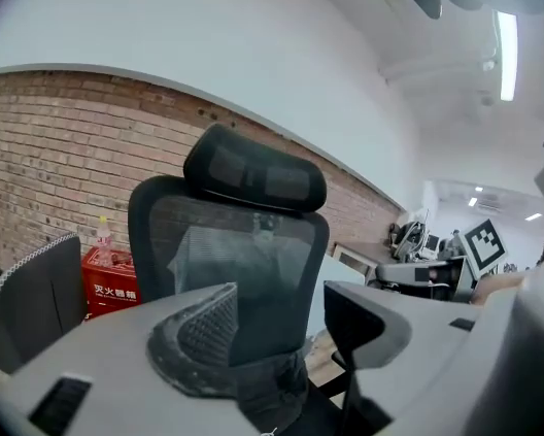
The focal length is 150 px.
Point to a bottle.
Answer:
[105, 238]

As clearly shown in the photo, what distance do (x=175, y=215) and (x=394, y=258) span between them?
173.9cm

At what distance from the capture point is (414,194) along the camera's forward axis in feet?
7.317

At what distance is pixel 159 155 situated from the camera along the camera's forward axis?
642mm

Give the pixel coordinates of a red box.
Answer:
[111, 290]

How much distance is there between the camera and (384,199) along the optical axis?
185.1 centimetres

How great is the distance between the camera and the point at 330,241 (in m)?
1.428

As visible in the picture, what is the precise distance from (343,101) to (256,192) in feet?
3.878

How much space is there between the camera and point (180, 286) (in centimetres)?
27.7

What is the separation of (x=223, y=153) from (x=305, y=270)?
370 millimetres

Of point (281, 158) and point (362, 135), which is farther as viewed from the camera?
point (362, 135)

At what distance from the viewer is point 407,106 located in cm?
153.2

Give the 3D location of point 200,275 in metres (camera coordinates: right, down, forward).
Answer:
(-0.147, 0.120, 0.297)

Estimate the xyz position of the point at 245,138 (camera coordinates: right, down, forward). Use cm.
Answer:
(-6.2, -18.2, 33.0)

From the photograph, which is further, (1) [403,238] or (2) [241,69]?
(1) [403,238]

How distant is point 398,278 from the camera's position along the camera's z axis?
0.172 meters

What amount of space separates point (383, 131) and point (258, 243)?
71.46 inches

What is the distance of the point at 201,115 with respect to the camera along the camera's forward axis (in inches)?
26.81

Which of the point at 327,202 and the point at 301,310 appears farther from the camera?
the point at 327,202
